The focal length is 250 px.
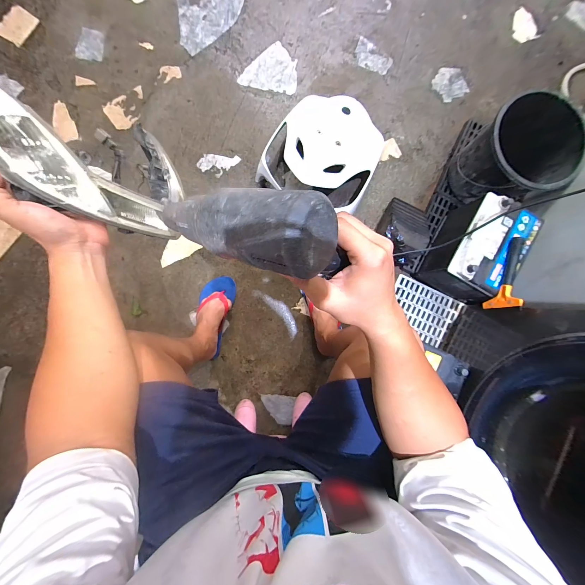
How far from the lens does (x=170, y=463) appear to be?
0.362 m

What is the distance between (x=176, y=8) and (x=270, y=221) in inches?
46.41

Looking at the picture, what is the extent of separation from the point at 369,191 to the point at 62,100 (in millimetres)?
1074

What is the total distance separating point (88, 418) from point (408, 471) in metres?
0.383

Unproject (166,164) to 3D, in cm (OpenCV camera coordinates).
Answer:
(-25.3, -25.8, 49.4)

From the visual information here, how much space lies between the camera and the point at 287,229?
172mm

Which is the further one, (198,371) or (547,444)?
(198,371)

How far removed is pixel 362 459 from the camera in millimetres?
382

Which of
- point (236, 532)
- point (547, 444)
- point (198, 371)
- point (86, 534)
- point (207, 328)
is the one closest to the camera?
point (86, 534)

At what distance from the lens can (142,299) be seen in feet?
2.768

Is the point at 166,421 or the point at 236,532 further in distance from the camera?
the point at 166,421

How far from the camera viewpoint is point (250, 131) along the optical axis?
0.854 metres

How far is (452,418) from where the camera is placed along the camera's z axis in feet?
1.021

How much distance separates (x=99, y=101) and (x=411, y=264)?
119.8 centimetres

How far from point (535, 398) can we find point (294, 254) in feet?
1.915

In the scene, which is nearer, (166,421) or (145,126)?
(166,421)

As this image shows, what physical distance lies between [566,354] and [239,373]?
0.814m

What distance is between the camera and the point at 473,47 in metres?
0.867

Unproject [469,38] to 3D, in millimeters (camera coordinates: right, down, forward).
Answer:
(622, -892, 864)

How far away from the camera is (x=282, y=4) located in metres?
0.849

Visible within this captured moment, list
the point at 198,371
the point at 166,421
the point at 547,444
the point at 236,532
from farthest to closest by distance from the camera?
the point at 198,371
the point at 547,444
the point at 166,421
the point at 236,532

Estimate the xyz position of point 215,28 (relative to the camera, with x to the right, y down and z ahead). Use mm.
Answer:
(-263, -902, 840)

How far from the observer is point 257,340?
85.7cm
